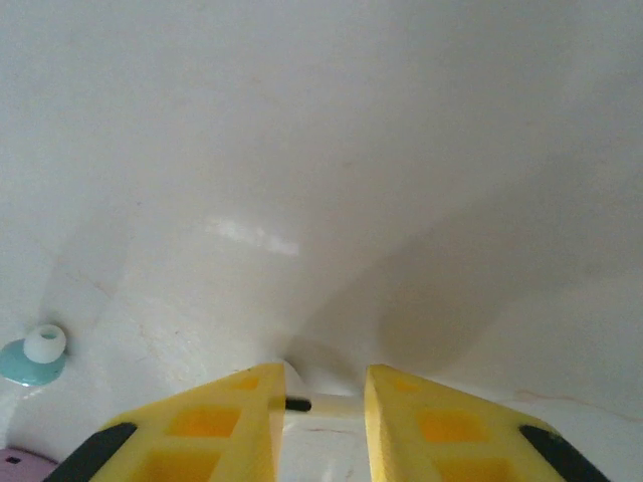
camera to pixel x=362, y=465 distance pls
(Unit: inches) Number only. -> 4.7
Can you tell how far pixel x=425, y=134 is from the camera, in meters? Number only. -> 0.071
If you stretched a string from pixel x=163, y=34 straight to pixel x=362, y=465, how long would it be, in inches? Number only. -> 4.9
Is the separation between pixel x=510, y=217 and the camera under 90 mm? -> Yes
